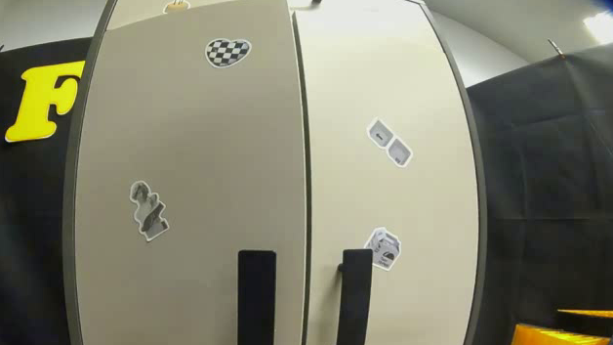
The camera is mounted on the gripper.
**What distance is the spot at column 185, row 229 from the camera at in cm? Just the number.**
28.2

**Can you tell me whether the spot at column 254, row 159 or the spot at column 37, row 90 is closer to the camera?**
spot at column 254, row 159

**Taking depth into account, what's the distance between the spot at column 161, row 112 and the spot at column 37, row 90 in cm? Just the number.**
80.5

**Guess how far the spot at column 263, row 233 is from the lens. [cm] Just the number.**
28.1

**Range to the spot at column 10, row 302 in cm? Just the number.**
50.5

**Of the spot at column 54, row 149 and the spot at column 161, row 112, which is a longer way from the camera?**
spot at column 54, row 149

